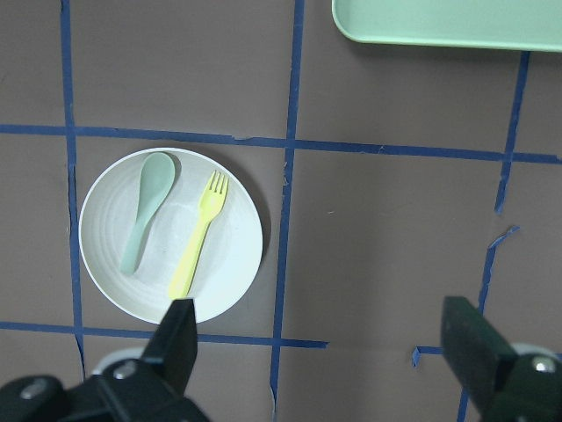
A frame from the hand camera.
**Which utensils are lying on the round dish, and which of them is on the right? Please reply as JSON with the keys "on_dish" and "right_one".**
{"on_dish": ["spoon", "fork"], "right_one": "fork"}

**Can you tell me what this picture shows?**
A view from above of a gray surface marked with a grid of blue tape, with a plate holding two plastic utensils, part of a light green tray at the top, and dark gripper fingers at the bottom corners.

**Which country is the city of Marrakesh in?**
Marrakesh is in Morocco.

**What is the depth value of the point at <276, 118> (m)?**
The camera is separated from the point at <276, 118> by 0.442 m.

